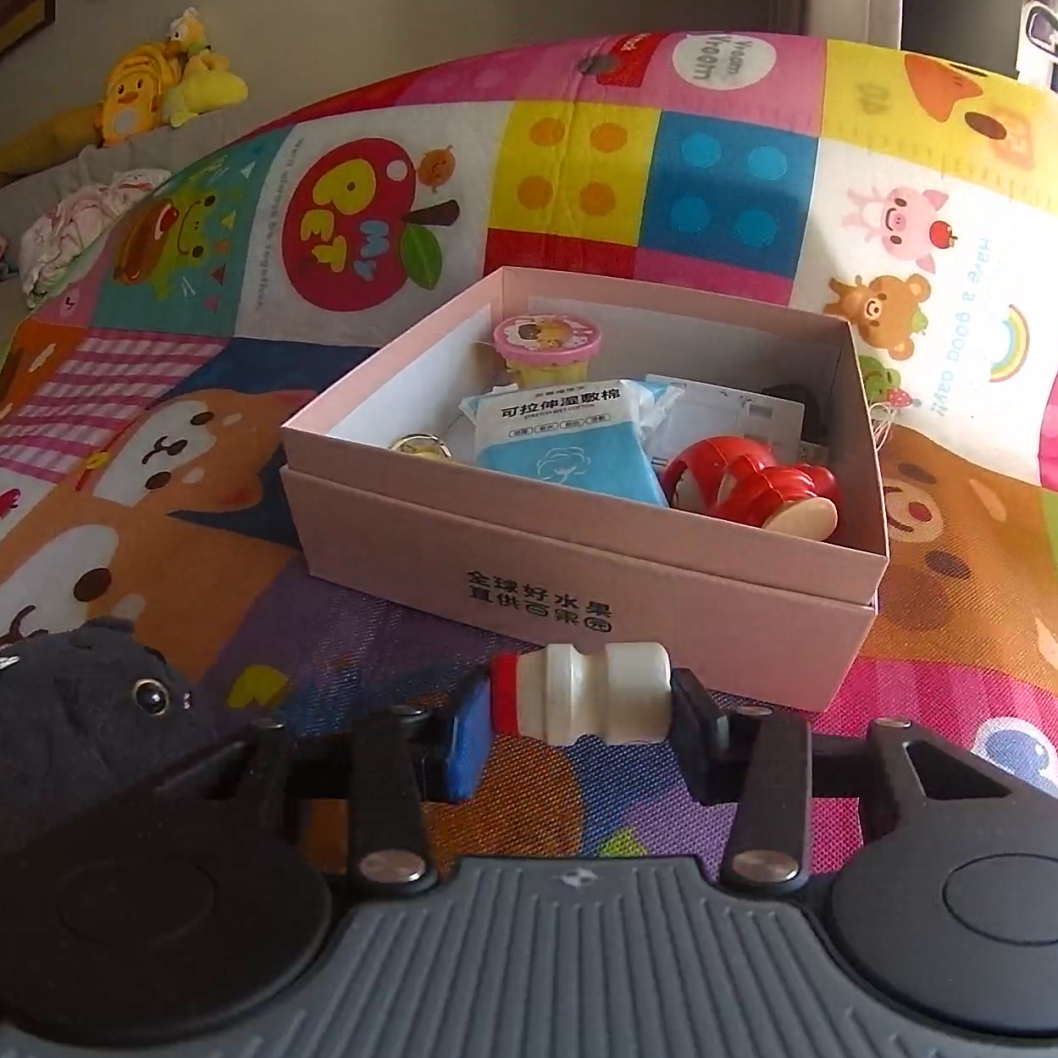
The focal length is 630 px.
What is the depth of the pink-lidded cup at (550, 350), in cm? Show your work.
Actual span: about 5.2 cm
Endpoints: (497, 353), (600, 348)
Apparent span = sqrt((600 - 497)^2 + (353 - 348)^2) = 103 px
Distance from the camera = focal length * actual span / apparent span = 630 * 5.2 / 103 = 31.8 cm
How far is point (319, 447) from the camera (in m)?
0.196
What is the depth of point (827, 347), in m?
0.309
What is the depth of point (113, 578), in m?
0.233
